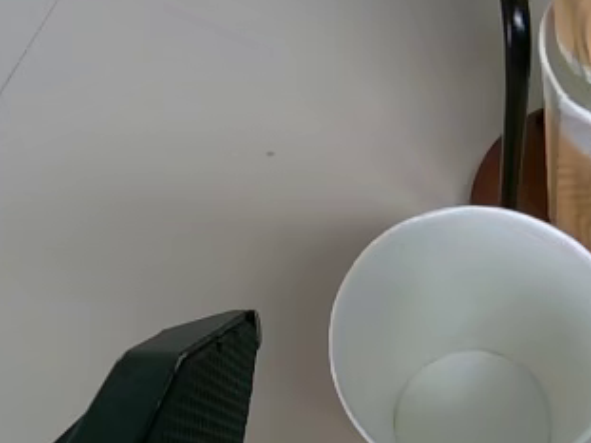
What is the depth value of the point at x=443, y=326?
approximately 24.4 cm

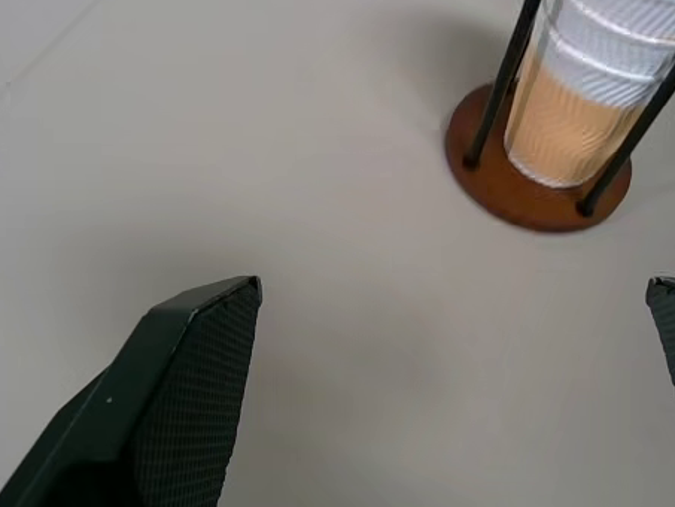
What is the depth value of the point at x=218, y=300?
approximately 8.7 cm

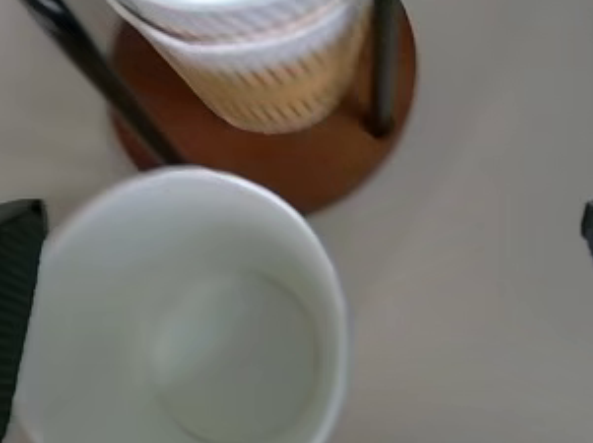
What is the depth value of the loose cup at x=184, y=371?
approximately 24.9 cm

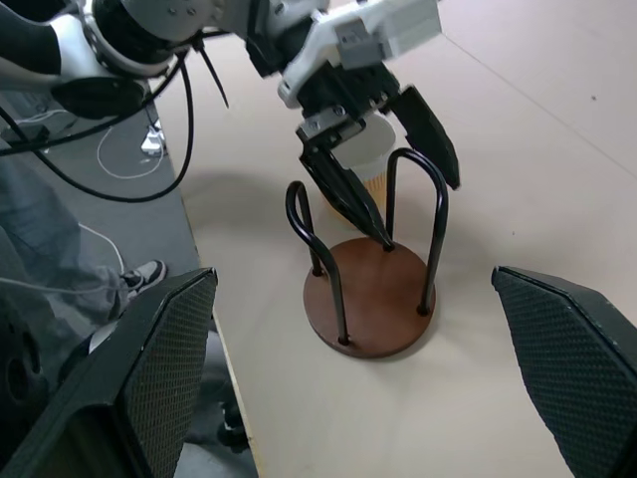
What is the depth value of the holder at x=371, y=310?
approximately 29.8 cm

